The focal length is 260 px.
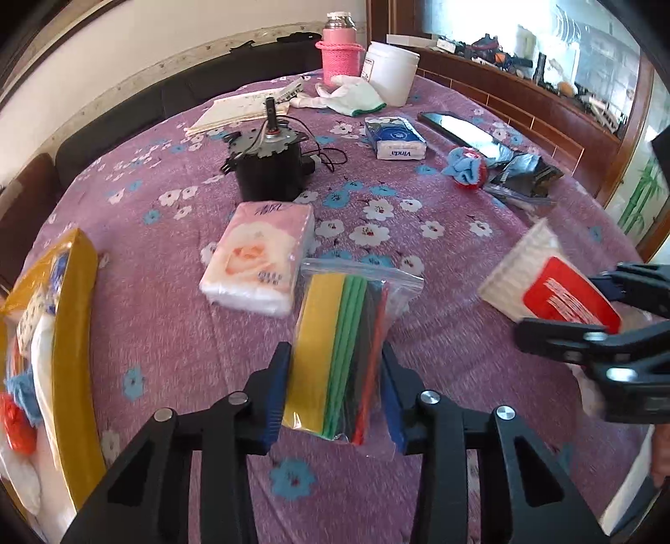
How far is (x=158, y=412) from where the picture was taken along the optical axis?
0.203 feet

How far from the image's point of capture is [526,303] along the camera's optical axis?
0.13 metres

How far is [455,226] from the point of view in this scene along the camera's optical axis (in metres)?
0.18

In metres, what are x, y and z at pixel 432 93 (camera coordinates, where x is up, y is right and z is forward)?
(0.342, 0.179, 0.350)

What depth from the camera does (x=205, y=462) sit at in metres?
0.05

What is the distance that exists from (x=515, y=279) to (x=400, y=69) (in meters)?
0.36

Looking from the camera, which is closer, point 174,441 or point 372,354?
point 174,441

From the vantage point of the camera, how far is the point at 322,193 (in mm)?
211

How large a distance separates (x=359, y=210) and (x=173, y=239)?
160 millimetres

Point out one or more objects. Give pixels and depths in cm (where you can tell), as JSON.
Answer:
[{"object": "pink tissue pack", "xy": [262, 255], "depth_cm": 14.3}, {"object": "white tub", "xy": [391, 70], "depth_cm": 29.0}, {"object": "yellow tray", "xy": [79, 334]}, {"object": "white glove", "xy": [351, 98], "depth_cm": 30.8}, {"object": "blue Vinda tissue pack", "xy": [393, 136], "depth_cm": 22.9}, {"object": "phone", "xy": [460, 129], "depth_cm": 28.7}]

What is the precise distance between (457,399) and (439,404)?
5.7cm

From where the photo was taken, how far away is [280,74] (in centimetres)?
106.9

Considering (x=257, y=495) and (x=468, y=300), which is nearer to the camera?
(x=257, y=495)

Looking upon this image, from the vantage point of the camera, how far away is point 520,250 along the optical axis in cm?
14.2

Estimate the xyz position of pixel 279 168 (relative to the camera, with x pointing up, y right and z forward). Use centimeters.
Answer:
(8.5, -4.2, 17.9)

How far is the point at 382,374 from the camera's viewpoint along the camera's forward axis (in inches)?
3.91

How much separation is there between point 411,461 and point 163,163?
43.3 cm

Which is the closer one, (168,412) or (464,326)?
(168,412)
